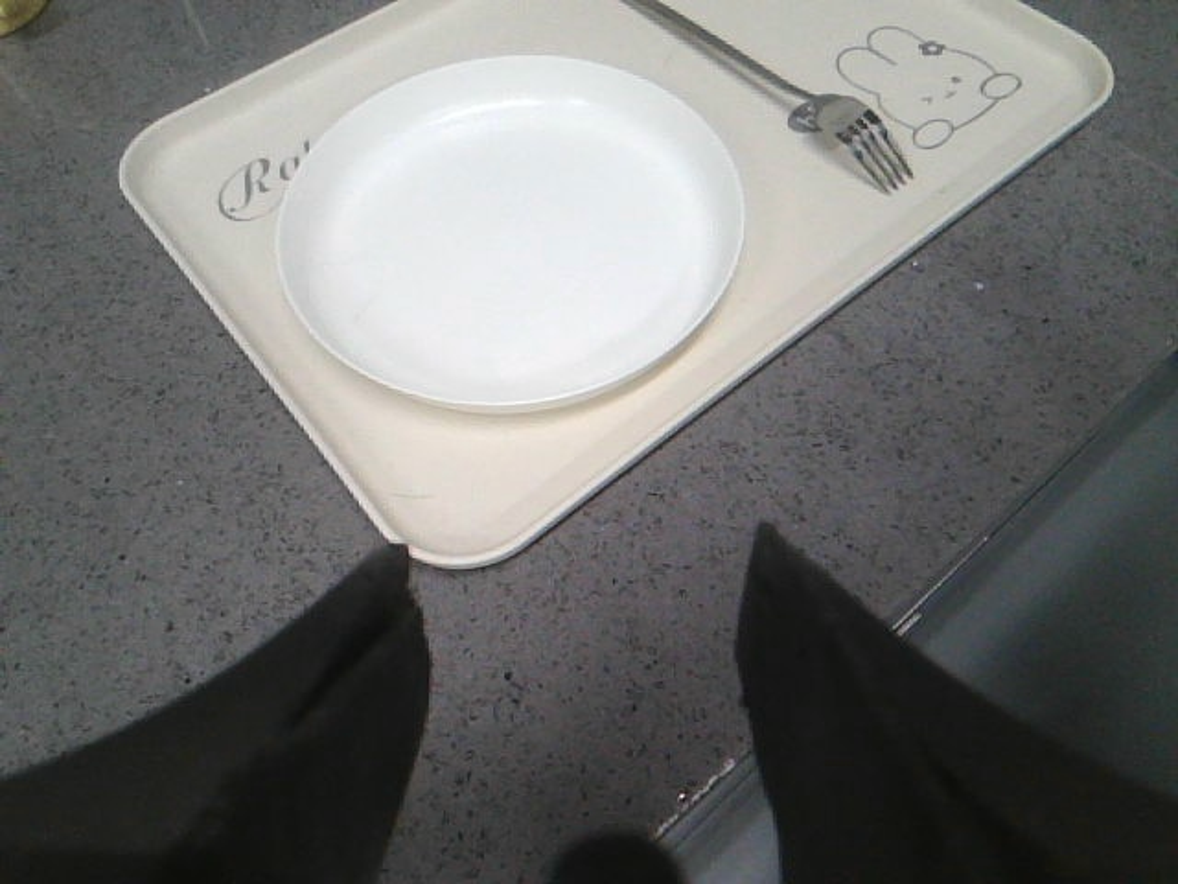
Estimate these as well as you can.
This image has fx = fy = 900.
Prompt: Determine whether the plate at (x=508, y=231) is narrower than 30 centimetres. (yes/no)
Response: Yes

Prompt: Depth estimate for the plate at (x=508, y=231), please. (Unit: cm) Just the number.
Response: 37.4

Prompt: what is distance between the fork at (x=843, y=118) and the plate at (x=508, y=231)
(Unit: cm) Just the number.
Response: 15.4

